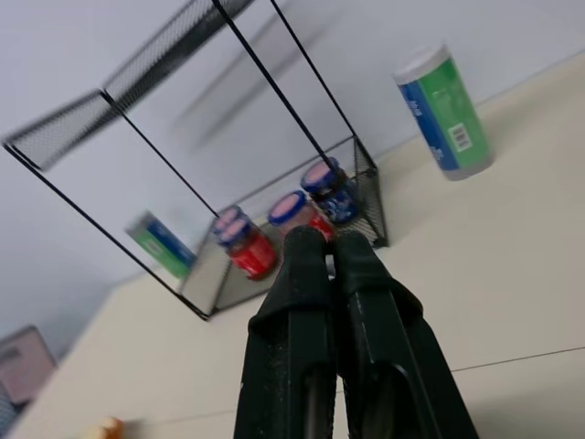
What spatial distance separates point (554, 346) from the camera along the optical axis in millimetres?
232

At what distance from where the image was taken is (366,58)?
487mm

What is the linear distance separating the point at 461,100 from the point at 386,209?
0.154m

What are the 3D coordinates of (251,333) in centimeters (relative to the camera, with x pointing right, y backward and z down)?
(-0.7, -6.6, 2.1)

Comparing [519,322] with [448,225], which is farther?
[448,225]

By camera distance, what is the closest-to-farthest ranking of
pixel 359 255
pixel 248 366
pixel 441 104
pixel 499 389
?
pixel 248 366
pixel 359 255
pixel 499 389
pixel 441 104

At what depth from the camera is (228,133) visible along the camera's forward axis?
59.8 centimetres

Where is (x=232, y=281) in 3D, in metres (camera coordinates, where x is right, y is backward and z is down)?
(-0.089, -0.572, 0.095)

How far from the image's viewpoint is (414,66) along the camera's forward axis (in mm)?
354

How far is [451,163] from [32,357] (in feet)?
3.774

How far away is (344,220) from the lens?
478 mm

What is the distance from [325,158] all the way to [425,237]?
0.137 m

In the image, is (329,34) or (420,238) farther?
(329,34)

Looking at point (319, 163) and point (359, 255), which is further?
point (319, 163)

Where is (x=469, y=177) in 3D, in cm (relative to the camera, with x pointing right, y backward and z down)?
(20.6, -40.9, -4.9)

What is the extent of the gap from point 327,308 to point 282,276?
0.047ft

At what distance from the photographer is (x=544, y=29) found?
0.441 m

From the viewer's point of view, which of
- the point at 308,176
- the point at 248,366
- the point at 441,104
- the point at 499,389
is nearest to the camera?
the point at 248,366

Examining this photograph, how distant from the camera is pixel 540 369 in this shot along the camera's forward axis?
0.746 ft

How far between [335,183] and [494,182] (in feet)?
0.576

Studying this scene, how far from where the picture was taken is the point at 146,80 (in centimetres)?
47.5

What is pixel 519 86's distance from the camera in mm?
477
